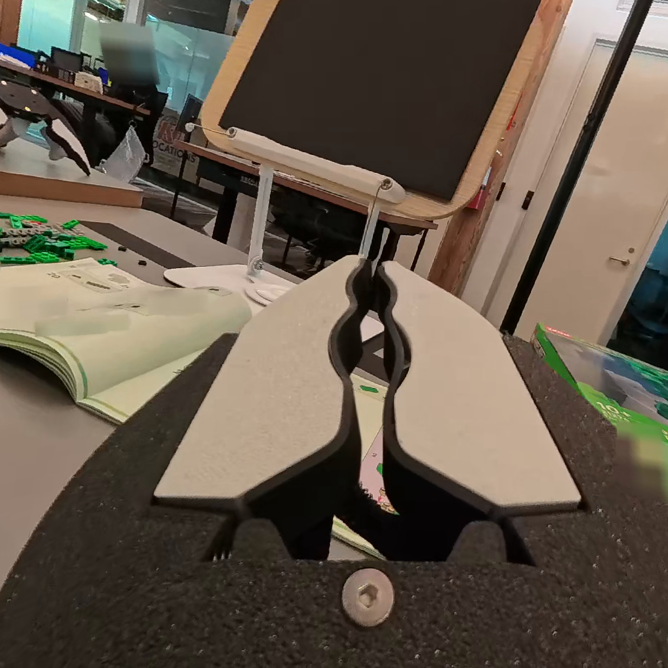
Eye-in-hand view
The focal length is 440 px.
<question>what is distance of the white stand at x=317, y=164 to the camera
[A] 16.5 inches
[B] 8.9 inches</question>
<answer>A</answer>
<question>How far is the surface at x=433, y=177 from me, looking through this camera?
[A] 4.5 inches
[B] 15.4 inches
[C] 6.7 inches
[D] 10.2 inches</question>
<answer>B</answer>
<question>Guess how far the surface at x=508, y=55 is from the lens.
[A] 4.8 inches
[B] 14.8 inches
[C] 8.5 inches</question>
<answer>B</answer>
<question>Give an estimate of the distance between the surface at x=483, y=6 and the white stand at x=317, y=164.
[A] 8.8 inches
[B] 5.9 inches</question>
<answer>A</answer>
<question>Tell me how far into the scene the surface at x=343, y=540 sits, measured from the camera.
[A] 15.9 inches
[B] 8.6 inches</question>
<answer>B</answer>
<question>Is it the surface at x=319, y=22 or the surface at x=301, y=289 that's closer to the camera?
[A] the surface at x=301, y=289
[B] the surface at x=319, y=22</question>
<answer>A</answer>
